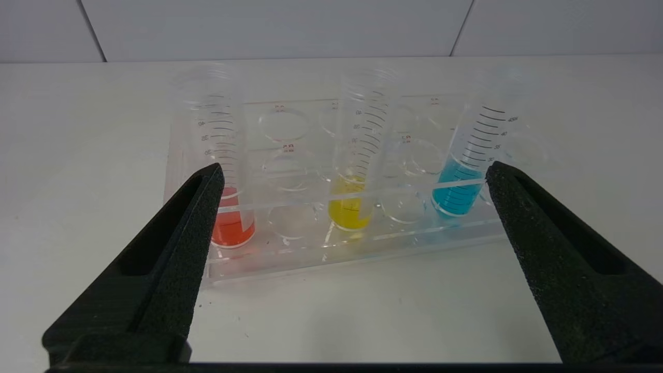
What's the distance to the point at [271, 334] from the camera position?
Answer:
About 20.1 cm from the camera.
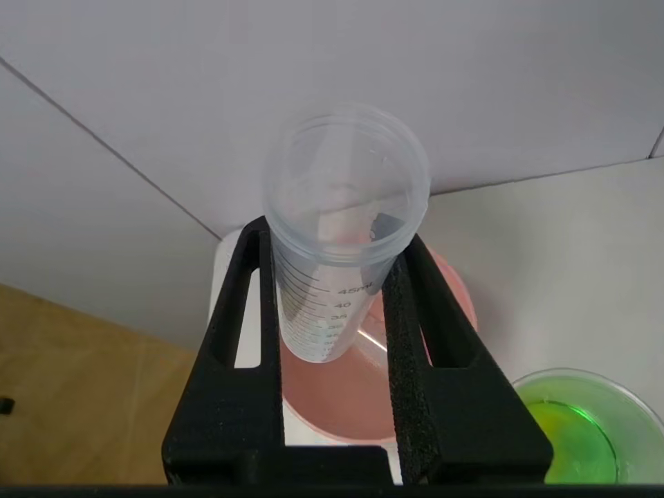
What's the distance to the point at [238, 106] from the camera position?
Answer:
About 30.4 cm from the camera.
